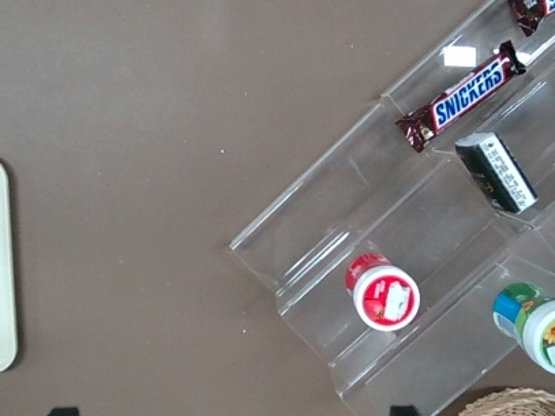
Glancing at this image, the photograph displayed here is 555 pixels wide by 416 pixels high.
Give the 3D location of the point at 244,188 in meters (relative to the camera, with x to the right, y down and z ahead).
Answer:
(-0.036, -0.021, 0.604)

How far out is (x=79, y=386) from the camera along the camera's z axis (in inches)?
24.96

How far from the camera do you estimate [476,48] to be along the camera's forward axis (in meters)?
0.577

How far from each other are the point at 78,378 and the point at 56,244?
6.35 inches

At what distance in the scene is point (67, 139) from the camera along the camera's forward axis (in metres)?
0.602

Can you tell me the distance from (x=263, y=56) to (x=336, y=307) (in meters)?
0.284

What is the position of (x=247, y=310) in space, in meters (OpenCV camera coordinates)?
(-0.034, 0.118, 0.618)

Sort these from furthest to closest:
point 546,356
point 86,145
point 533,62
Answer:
point 86,145 → point 533,62 → point 546,356

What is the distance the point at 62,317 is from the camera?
624mm

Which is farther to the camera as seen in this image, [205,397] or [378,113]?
[205,397]

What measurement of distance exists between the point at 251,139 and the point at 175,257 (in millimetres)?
158

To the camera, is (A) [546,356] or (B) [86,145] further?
(B) [86,145]

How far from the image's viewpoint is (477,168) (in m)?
0.457

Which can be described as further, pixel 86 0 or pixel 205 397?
pixel 205 397

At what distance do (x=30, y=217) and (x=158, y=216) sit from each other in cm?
14.6

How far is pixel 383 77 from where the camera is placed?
1.931 feet

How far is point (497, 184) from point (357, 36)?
0.236 metres

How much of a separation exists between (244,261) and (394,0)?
12.69 inches

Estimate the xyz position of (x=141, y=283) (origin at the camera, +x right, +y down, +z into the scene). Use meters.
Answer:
(-0.157, 0.086, 0.618)

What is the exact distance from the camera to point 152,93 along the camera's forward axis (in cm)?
59.4

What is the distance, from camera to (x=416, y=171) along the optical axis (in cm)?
59.6

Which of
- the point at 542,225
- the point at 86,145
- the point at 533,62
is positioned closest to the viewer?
the point at 542,225

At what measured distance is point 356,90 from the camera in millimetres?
591
